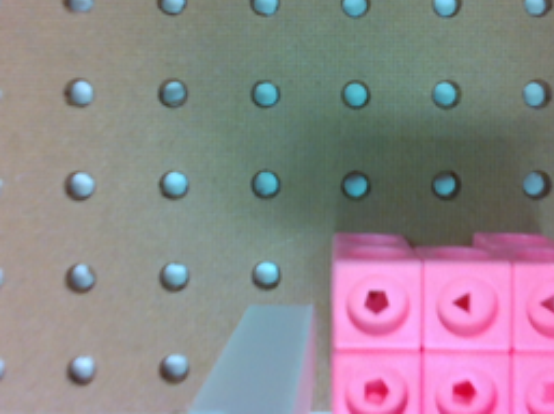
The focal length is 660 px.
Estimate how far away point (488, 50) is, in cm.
18.1
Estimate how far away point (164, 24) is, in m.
0.178
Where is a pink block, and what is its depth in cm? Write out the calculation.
Position in the image: (466, 283)
Edge pixels: (463, 246), (463, 348)
Apparent size = 348 - 246 = 102 px
Actual size ≈ 2.4 cm
Depth = focal length × actual size / apparent size = 660 × 2.4 / 102 = 15.5 cm
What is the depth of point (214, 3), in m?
0.178
